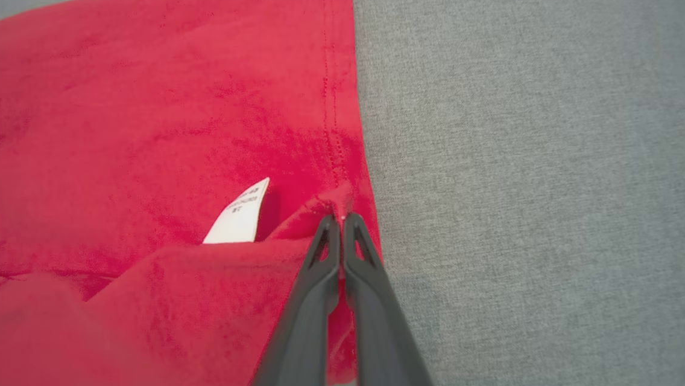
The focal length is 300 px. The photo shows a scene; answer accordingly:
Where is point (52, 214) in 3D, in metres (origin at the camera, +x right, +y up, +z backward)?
(-0.156, -0.012, -0.149)

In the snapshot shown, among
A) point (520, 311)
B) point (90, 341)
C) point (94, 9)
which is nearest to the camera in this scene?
point (90, 341)

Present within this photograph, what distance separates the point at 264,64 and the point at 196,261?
0.114 metres

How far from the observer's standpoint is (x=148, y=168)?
0.157m

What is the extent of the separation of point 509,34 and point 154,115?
0.217 metres

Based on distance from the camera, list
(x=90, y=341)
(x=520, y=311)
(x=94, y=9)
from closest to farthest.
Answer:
(x=90, y=341) < (x=520, y=311) < (x=94, y=9)

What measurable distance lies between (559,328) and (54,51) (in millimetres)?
320

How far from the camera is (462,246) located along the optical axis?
0.154 m

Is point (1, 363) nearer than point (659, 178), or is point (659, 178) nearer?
point (1, 363)

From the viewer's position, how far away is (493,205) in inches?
6.25

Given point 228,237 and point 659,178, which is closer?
point 228,237

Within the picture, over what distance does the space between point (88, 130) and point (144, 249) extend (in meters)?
0.079

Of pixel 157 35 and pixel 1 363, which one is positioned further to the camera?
pixel 157 35

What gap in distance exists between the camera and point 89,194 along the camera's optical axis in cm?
15.3

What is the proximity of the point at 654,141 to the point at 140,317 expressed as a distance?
11.05 inches

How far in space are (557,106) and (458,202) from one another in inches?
3.29

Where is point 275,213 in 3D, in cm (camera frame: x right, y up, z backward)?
(-3.4, -1.1, -15.2)

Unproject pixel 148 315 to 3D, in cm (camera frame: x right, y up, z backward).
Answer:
(-8.4, -5.3, -12.3)

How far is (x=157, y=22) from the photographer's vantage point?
6.84 inches

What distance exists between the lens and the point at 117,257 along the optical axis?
0.146m

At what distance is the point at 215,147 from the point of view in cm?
16.0

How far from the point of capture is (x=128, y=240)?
14.8 centimetres

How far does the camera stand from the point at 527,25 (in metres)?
0.188
